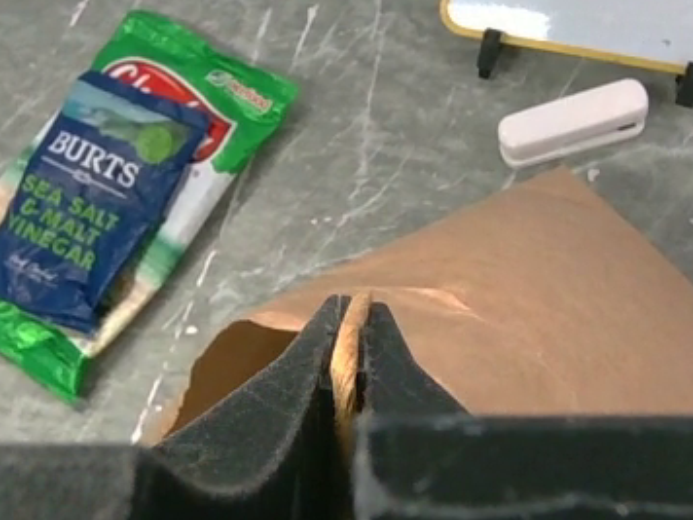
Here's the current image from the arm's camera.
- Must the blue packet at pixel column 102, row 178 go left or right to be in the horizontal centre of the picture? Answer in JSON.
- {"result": "right"}
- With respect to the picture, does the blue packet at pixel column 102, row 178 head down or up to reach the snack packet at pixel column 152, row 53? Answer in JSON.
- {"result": "up"}
